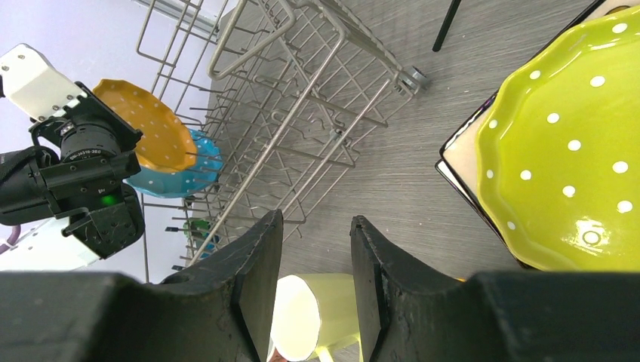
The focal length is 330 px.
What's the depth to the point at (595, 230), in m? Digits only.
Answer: 0.220
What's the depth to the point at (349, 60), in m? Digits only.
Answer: 0.472
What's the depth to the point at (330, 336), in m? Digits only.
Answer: 0.313
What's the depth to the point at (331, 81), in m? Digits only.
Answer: 0.500
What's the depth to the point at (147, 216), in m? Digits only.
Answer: 0.843
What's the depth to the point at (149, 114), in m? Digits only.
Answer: 0.587
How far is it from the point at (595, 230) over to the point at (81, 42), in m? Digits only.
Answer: 0.968
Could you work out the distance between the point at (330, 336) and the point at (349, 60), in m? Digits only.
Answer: 0.364
